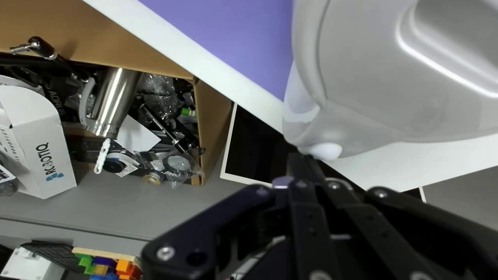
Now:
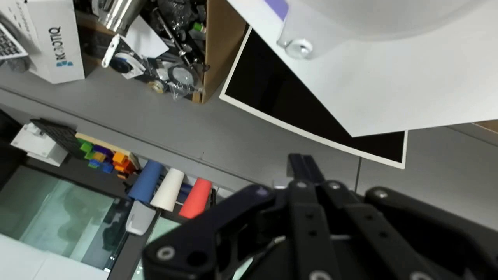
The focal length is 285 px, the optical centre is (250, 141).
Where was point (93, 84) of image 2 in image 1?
[86, 190]
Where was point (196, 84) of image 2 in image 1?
[193, 168]
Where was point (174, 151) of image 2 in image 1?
hidden
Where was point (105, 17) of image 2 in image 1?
[94, 125]
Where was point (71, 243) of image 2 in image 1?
out of view
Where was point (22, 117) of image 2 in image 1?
[13, 243]
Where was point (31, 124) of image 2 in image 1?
[22, 248]
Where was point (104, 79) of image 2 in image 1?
[97, 183]
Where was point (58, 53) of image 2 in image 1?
[47, 168]
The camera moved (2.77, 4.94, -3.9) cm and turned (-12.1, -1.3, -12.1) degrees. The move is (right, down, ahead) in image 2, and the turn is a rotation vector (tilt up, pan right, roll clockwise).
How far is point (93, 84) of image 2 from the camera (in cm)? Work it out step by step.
In image 1: (86, 190)
Lens distortion: small
Corrected for the turn = (86, 190) rotated by (12.1, 1.3, 12.1) degrees = (94, 95)
Disparity in y = 95 − 84 = 11 px
Pixels from centre = 95 − 141 = -46 px
Depth = (focal length × move down − pixels from centre × move ahead) ÷ disparity = (285 × 4.94 − (-46) × (-3.9)) ÷ 11 = (1407.9 − 179.4) ÷ 11 = 1228.5 ÷ 11 = 111.7 cm
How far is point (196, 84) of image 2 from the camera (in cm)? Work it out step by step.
In image 1: (193, 168)
Lens distortion: small
Corrected for the turn = (193, 168) rotated by (12.1, 1.3, 12.1) degrees = (201, 96)
Disparity in y = 96 − 84 = 12 px
Pixels from centre = 96 − 141 = -45 px
Depth = (focal length × move down − pixels from centre × move ahead) ÷ disparity = (285 × 4.94 − (-45) × (-3.9)) ÷ 12 = (1407.9 − 175.5) ÷ 12 = 1232.4 ÷ 12 = 102.7 cm
